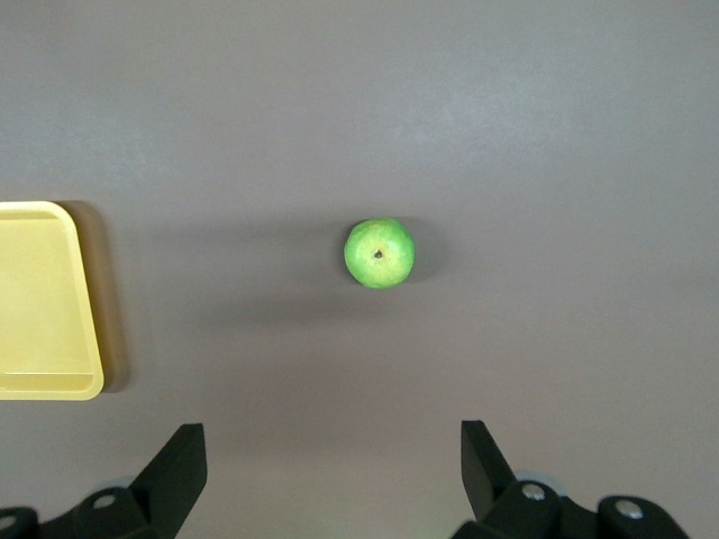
Comparing the spot at (276, 512) and the spot at (365, 302), the smaller distance from the camera belongs to the spot at (365, 302).
In camera coordinates, the tray located at (41, 303) has a depth of 57.2 centimeters.
The camera sees the apple located at (380, 253) at a depth of 45.1 centimeters.
Seen from the camera, the spot at (169, 235) lies at a depth of 53.7 centimeters.
The distance between the camera and the spot at (279, 71) comes out to 47.9 centimeters.
